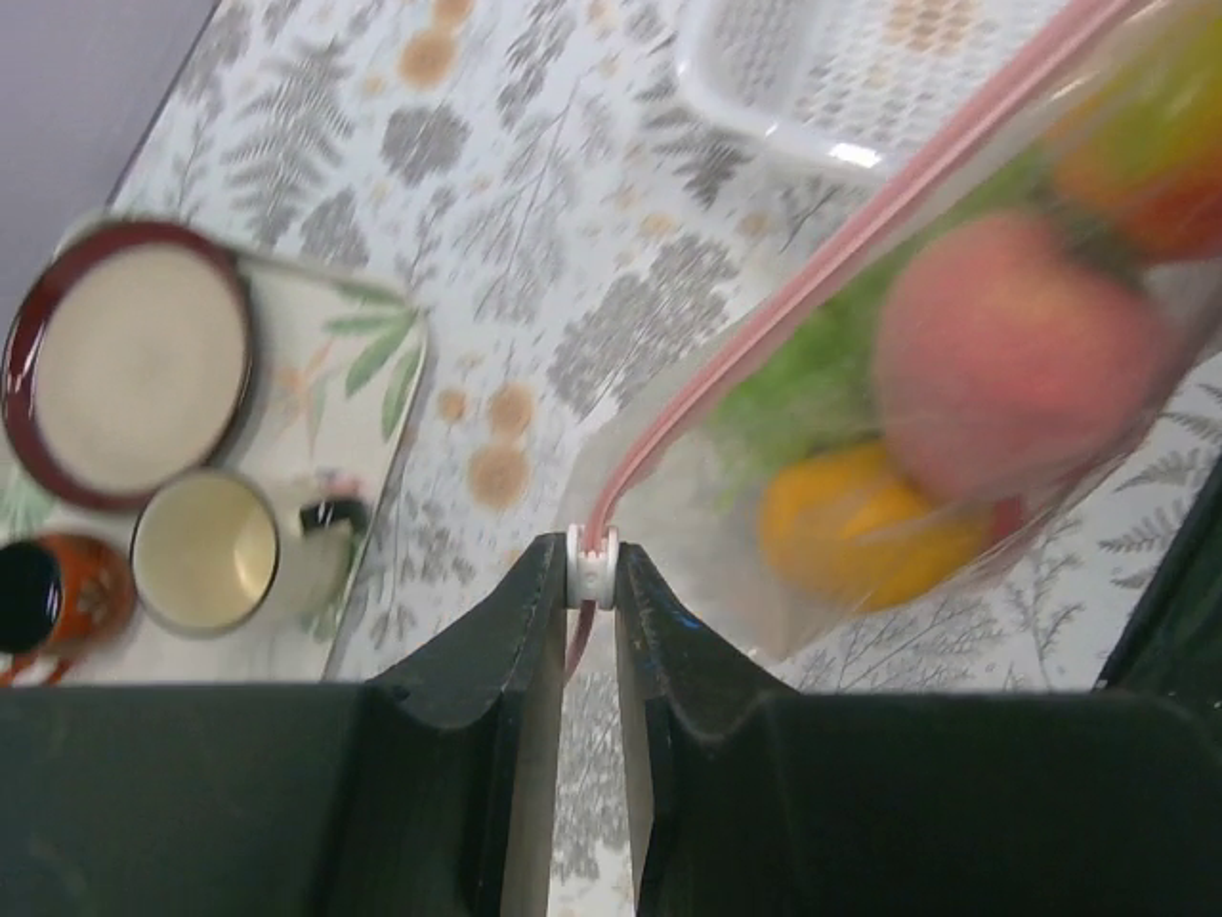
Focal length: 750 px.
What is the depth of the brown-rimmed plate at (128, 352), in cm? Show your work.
Physical size: about 19.8 cm
Opposite edges: (65, 500), (190, 232)
Size in pixels = sqrt((190 - 65)^2 + (500 - 232)^2) = 296 px
Distance = focal length * physical size / size in pixels = 750 * 19.8 / 296 = 50.2 cm
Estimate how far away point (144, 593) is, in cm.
39.6
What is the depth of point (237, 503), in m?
0.403
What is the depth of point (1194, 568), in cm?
37.2
